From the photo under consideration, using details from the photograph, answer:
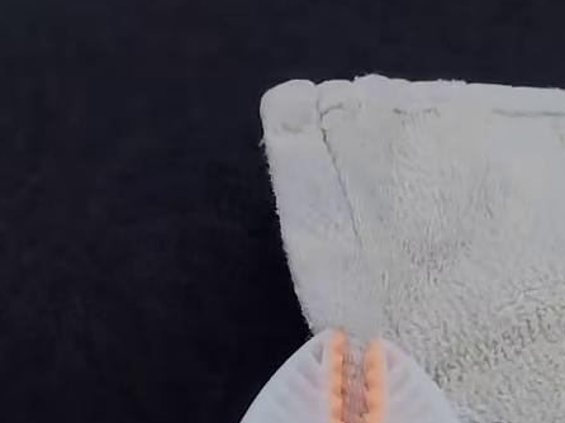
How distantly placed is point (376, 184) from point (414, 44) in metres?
0.075

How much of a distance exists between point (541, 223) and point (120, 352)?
10.1cm

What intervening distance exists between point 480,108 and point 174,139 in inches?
3.22

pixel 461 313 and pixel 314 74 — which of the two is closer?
pixel 461 313

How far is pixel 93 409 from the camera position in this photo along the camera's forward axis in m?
0.153

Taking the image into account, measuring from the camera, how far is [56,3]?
0.709ft

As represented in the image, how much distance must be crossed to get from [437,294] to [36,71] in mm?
141

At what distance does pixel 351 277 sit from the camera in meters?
0.138

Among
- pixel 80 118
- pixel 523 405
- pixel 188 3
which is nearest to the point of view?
pixel 523 405

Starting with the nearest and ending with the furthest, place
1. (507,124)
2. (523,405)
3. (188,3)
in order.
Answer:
(523,405) → (507,124) → (188,3)

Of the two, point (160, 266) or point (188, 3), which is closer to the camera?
point (160, 266)

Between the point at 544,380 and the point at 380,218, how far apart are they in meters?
0.048

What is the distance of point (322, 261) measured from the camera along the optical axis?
14.0 centimetres

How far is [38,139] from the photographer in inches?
7.42

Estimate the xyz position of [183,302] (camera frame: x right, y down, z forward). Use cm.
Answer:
(-2.4, 2.2, 16.6)

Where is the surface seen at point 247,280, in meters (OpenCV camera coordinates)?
(-0.008, 0.017, 0.168)

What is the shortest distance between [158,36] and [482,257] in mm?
122

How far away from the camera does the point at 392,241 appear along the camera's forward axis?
14.2 centimetres

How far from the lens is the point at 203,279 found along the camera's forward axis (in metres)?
0.168

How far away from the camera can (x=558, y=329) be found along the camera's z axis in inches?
5.21

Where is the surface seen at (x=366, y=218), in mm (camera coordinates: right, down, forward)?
(17, 1, 144)

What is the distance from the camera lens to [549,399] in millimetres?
126

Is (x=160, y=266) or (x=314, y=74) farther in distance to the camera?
(x=314, y=74)
